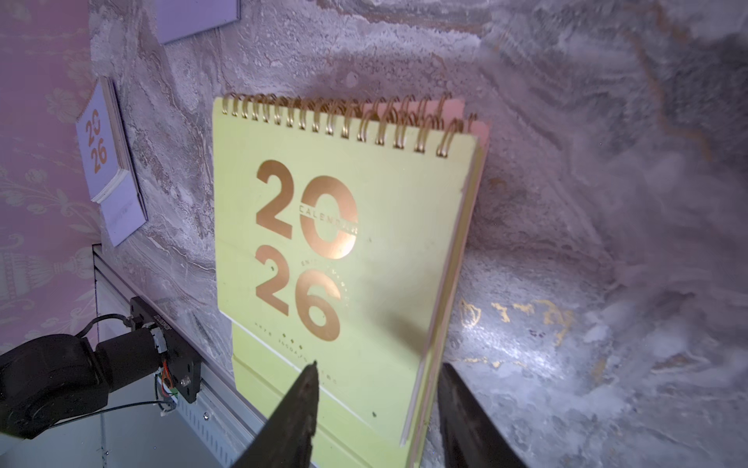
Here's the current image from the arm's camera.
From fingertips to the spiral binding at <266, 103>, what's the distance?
Close to 0.131 metres.
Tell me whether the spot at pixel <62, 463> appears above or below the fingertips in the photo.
The spot at pixel <62, 463> appears below the fingertips in the photo.
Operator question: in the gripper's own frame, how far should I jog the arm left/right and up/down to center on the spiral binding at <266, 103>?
The gripper should go 0.057 metres to the left and 0.082 metres up.
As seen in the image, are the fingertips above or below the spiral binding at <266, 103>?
In the image, the fingertips are below the spiral binding at <266, 103>.
